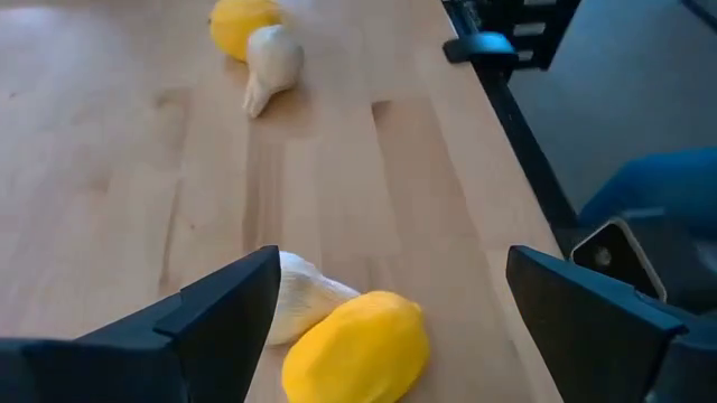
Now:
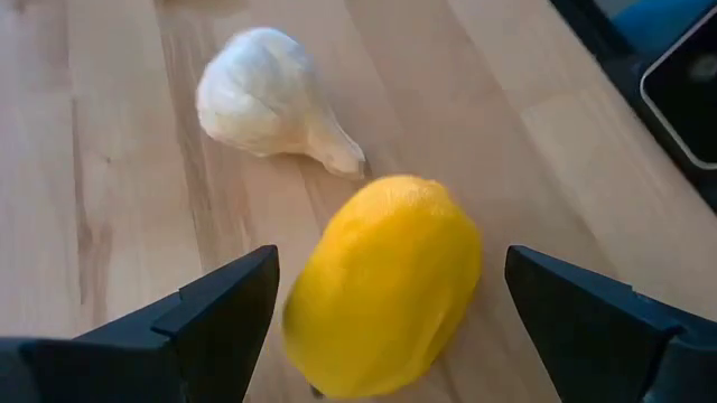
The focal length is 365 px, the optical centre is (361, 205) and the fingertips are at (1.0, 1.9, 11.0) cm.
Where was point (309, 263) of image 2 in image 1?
[310, 337]
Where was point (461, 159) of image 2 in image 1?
[435, 281]
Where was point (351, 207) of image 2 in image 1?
[343, 306]
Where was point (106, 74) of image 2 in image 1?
[205, 166]
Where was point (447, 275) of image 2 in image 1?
[394, 365]
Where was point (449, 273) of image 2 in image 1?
[396, 364]
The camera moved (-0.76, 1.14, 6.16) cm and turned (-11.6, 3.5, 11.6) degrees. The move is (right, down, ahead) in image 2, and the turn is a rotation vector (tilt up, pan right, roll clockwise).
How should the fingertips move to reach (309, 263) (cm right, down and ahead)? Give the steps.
Match in image 1: (310, 337)
Lens distortion: small
With the camera's turn undone = (310, 337) rotated by (11.6, -3.5, -11.6) degrees = (310, 269)
Shift in y = 269 - 263 = 6 px, too small to triangulate
Estimated depth ~ 9.4 cm
Right of the camera = (x - centre x) * depth / focal length = (309 - 361) * 9.4 / 365 = -1.3 cm
Down from the camera = (y - centre y) * depth / focal length = (263 - 205) * 9.4 / 365 = 1.5 cm
From the fingertips = (right, down, depth) - fingertips = (-1.3, 1.5, 9.4) - (1.0, 1.9, 11.0) = (-2.3, -0.4, -1.6) cm
Is that point where the fingertips would close? maybe
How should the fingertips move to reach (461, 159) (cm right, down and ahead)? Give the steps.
Match in image 1: (435, 281)
Lens distortion: small
With the camera's turn undone = (435, 281) rotated by (11.6, -3.5, -11.6) degrees = (417, 192)
Shift in x = 417 - 461 = -44 px
Pixels from centre = 417 - 361 = 56 px
Depth = (focal length * move right - pixels from centre * move ahead) / shift = (365 * (-0.76) - 56 * 6.16) / (-44) = (-277.4 - 344.96) / (-44) = -622.36 / (-44) = 14.1 cm
Right of the camera = (x - centre x) * depth / focal length = (461 - 361) * 14.1 / 365 = 3.9 cm
Down from the camera = (y - centre y) * depth / focal length = (159 - 205) * 14.1 / 365 = -1.8 cm
From the fingertips = (right, down, depth) - fingertips = (3.9, -1.8, 14.1) - (1.0, 1.9, 11.0) = (2.9, -3.7, 3.1) cm
Is that point where the fingertips would close? no
